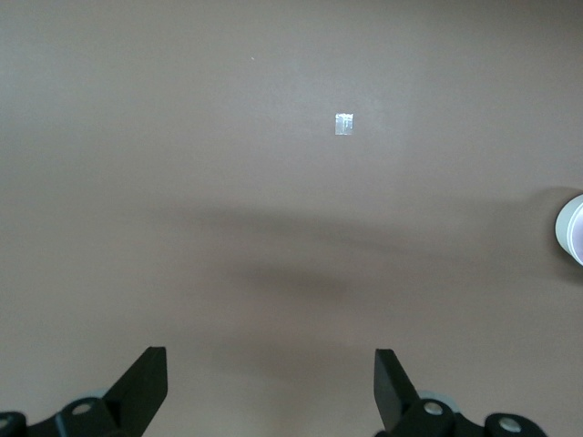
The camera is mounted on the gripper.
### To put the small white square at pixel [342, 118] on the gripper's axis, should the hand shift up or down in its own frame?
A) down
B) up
B

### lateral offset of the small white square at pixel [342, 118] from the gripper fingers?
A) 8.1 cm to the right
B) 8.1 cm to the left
A

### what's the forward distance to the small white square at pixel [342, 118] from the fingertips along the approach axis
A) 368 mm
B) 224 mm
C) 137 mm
A

